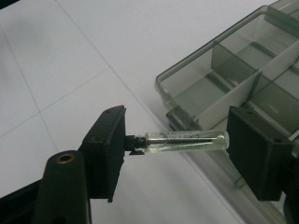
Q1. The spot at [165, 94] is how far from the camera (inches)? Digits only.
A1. 6.2

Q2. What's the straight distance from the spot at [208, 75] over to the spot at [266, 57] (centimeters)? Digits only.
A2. 6.3

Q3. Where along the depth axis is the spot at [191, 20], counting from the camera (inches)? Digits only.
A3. 10.0

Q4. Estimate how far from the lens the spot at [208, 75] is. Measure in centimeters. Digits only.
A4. 20.5

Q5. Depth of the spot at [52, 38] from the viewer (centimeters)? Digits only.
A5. 28.8

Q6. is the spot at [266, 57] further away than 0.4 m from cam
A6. No.

